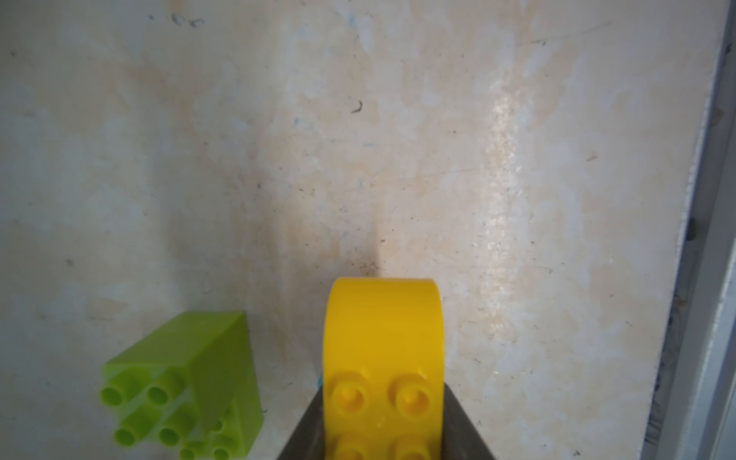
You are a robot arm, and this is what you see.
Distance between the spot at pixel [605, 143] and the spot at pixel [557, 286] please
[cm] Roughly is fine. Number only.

6

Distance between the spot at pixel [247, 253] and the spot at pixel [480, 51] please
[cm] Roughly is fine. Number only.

12

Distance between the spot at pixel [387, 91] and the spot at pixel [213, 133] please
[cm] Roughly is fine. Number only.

7

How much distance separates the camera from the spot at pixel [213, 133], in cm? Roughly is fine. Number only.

10

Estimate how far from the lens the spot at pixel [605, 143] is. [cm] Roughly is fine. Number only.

10

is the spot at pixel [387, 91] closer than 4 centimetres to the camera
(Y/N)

N

